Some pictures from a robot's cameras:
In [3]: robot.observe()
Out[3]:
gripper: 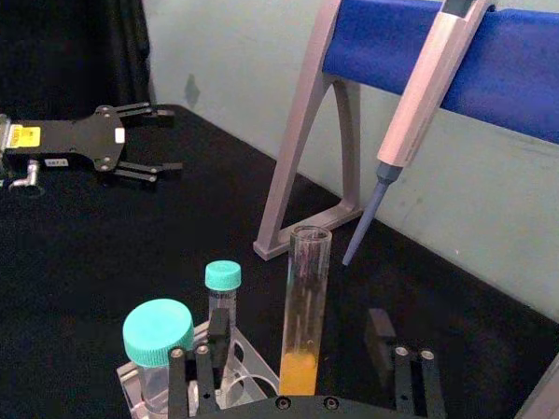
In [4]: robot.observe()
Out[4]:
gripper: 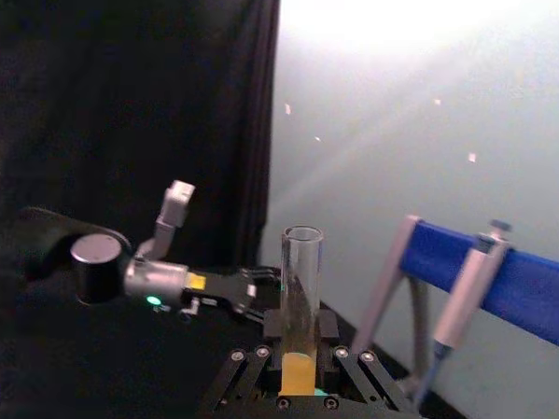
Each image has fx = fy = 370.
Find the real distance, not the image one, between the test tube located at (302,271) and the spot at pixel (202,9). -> About 42.2 in.
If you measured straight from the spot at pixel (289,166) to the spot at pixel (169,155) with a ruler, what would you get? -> I get 13.5 in.
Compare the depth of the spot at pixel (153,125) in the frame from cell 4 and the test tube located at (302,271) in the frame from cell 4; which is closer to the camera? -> Closer: the test tube located at (302,271) in the frame from cell 4
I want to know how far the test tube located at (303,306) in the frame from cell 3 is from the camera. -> 6.0 in.
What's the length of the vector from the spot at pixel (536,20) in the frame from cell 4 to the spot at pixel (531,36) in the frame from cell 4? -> Straight line: 0.7 in.
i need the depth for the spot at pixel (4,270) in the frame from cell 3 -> Around 14.9 in.
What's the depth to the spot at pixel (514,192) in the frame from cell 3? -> The depth is 14.2 in.
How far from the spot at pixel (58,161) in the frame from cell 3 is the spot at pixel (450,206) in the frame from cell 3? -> Best guess: 16.1 in.
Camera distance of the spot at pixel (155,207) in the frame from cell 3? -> Looks like 19.4 in.
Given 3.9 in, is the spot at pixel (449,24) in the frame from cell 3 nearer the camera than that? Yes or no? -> no
